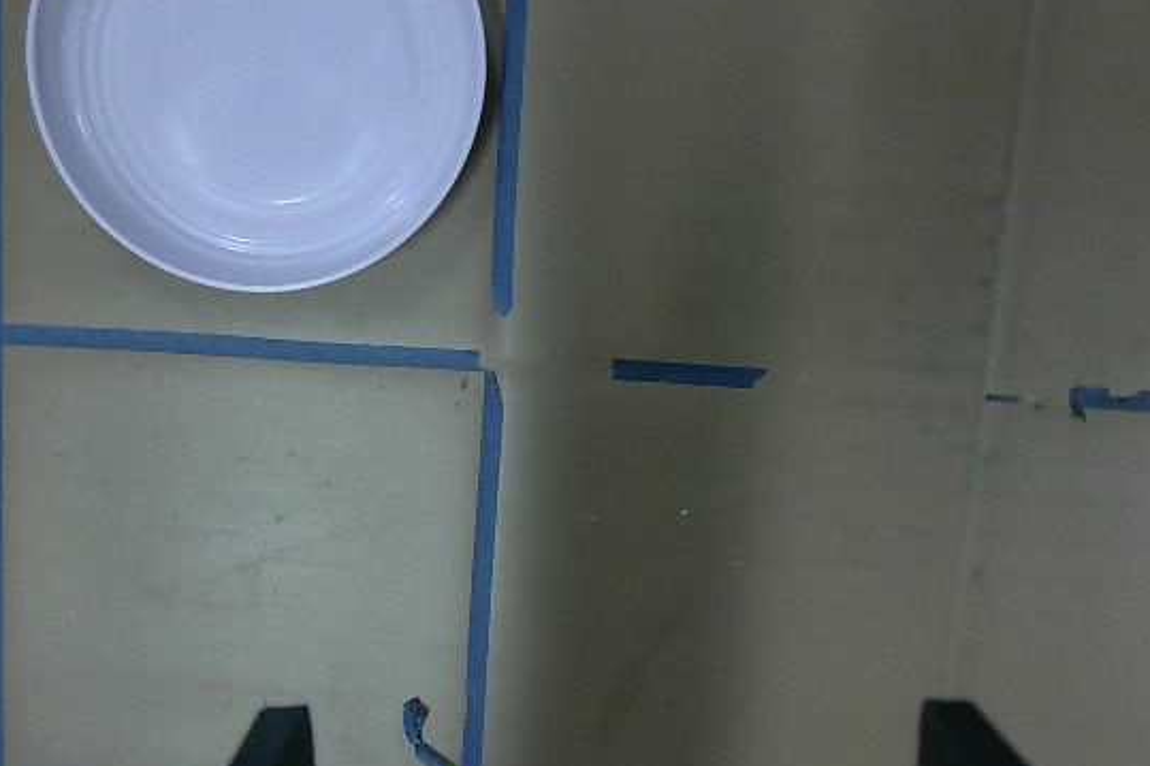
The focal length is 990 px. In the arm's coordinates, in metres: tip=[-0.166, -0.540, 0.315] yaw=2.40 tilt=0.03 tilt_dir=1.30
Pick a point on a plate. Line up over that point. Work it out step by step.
Plate: pixel (257, 65)
Where the gripper would land: (563, 392)
Error right in the picture ≈ -0.139 m
Error up in the picture ≈ 0.153 m
Picture right, in the arm's axes = (cos(yaw), sin(yaw)) = (cos(2.40), sin(2.40)) = (-0.737, 0.675)
Picture up, in the arm's axes = (-sin(yaw), cos(yaw)) = (-0.675, -0.737)
Move = error right × picture right + error up × picture up = -0.139 × (-0.737, 0.675) + 0.153 × (-0.675, -0.737) = (-0.001, -0.207) m
Goal = tip + move = (-0.166, -0.540) + (-0.001, -0.207) = (-0.167, -0.747) m
Distance to move = √((-0.001)² + (-0.207)²) = 0.207 m
Lined up before moving (within 0.02 m)? 0.207 ≥ 0.02, so no
